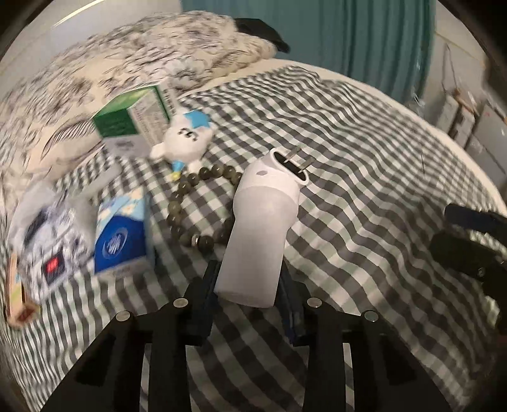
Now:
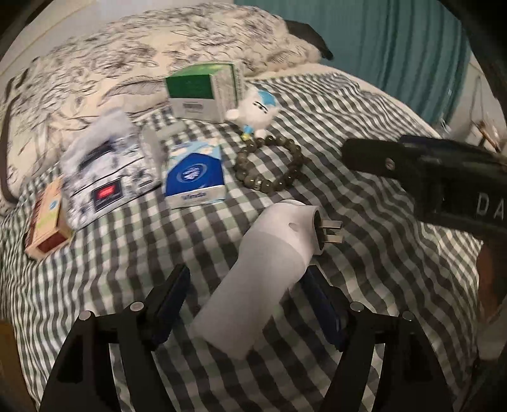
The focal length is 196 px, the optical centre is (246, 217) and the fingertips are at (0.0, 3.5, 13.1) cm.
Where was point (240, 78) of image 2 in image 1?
[170, 98]
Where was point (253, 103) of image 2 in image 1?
[178, 131]
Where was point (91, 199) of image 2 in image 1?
[42, 273]
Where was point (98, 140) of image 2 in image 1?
[31, 215]
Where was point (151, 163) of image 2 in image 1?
[83, 229]
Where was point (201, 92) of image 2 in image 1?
[125, 129]
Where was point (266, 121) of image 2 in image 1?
[198, 149]
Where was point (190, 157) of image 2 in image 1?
[112, 222]
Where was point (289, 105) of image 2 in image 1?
[233, 117]
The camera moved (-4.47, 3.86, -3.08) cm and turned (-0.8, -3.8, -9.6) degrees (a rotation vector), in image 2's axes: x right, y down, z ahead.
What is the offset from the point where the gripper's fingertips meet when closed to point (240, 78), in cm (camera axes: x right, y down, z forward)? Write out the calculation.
In image 1: (170, 98)
Lens distortion: too large to triangulate
Depth by eye: about 22.7 cm
Right of the camera: about -0.9 cm
Down from the camera: about -19.8 cm
From the fingertips = (right, down, depth) - fingertips = (-0.9, -19.8, 22.7) - (0.0, 3.5, 13.1) = (-0.9, -23.3, 9.6) cm
Is that point where the fingertips would close? no
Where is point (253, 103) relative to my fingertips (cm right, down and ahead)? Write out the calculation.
In image 1: (178, 131)
Lens distortion: too large to triangulate
Depth by eye: about 19.2 cm
Right of the camera: about 0.8 cm
Down from the camera: about -12.7 cm
From the fingertips = (right, down, depth) - fingertips = (0.8, -12.7, 19.2) - (0.0, 3.5, 13.1) = (0.8, -16.2, 6.1) cm
Is that point where the fingertips would close? no
